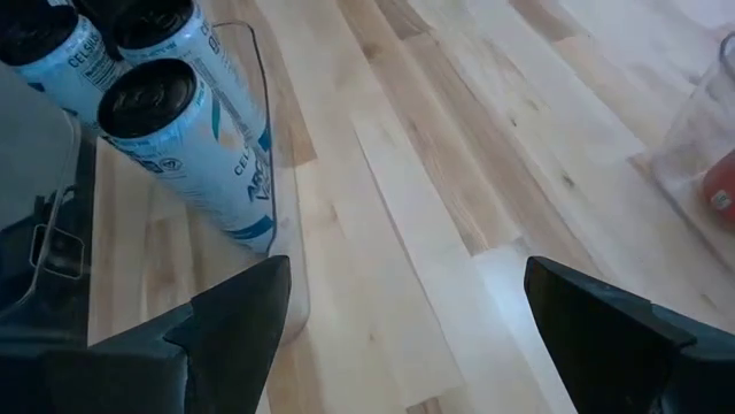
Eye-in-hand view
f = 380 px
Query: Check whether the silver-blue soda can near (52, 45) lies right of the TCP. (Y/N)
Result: N
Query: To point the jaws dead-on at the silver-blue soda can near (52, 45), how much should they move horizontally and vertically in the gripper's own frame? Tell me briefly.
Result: Move 0.203m to the left and 0.069m up.
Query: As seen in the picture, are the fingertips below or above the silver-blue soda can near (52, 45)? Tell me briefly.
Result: In the picture, the fingertips are below the silver-blue soda can near (52, 45).
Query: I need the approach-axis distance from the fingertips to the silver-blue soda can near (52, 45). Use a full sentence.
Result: Along the gripper's pointing direction, the silver-blue soda can near (52, 45) lies ahead of the fingertips by 0.147m.
